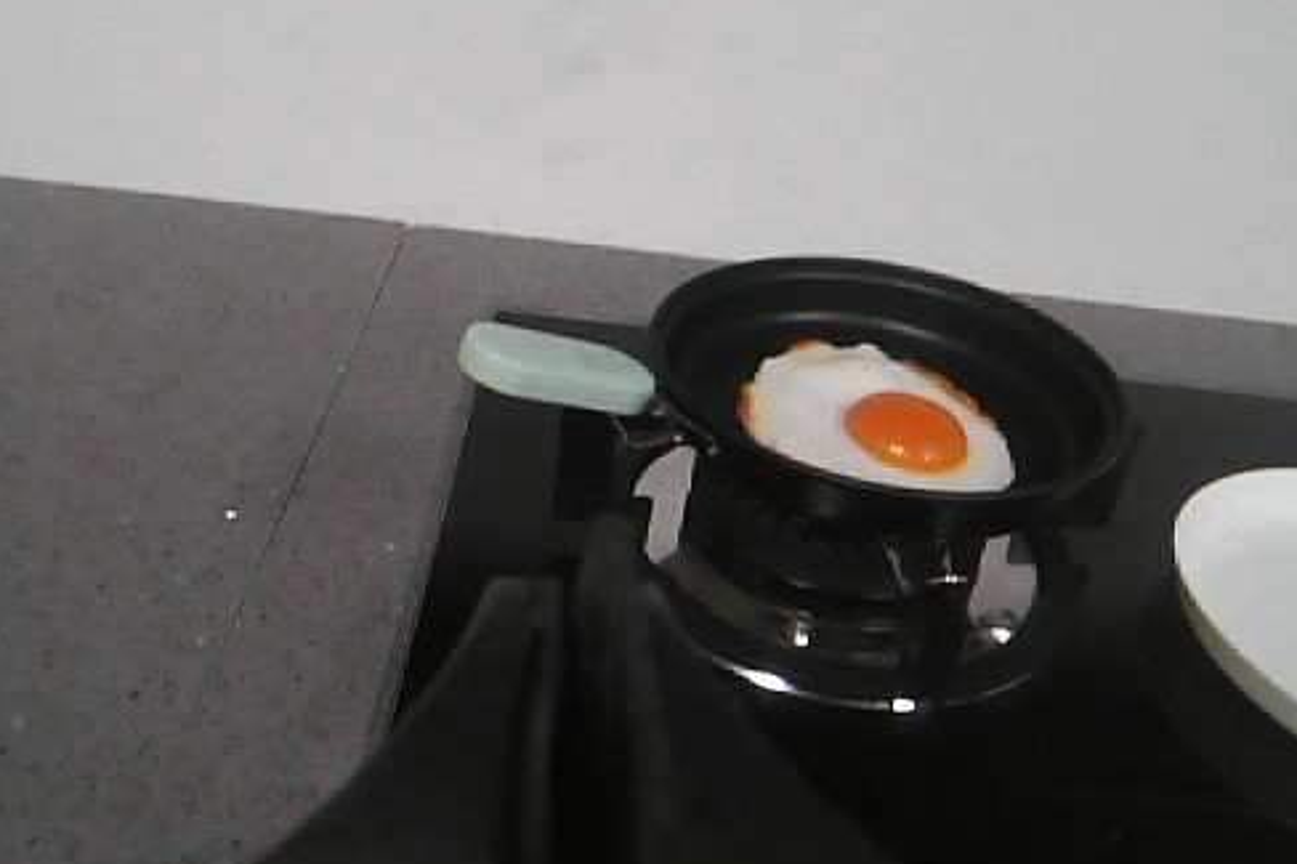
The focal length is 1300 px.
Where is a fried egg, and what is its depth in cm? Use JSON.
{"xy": [854, 410], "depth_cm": 44.9}
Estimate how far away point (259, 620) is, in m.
0.45
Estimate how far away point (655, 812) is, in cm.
7.9
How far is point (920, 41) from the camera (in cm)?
67.8
